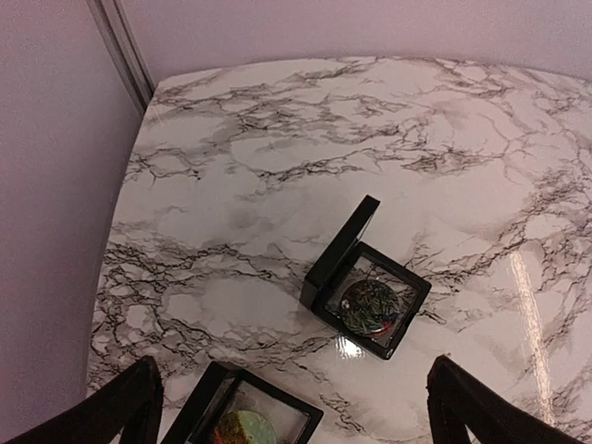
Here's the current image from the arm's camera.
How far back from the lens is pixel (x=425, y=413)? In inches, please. 7.3 inches.
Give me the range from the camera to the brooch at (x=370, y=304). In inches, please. 8.6 inches.
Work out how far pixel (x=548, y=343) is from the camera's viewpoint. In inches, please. 7.7 inches.
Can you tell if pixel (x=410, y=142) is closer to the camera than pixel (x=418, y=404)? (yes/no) No.
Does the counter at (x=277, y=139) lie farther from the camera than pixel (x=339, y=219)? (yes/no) Yes.
